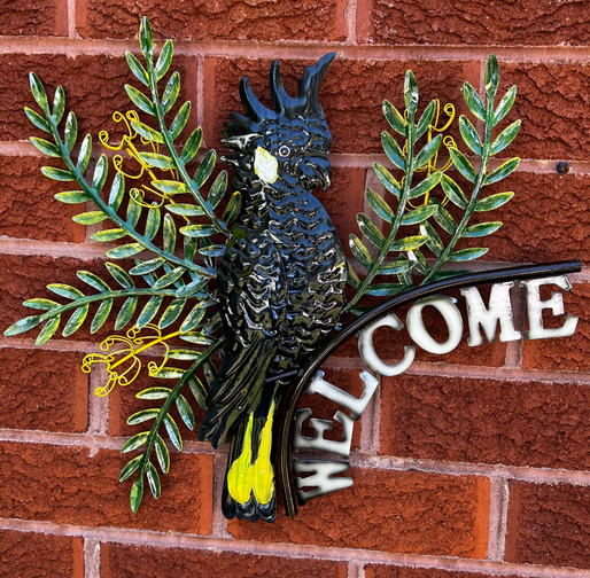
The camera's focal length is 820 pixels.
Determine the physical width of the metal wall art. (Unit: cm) 48.6
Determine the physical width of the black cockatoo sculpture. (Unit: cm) 10.3
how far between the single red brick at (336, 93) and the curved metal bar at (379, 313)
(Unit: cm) 19.4
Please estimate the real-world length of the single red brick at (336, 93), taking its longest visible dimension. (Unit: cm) 23.4
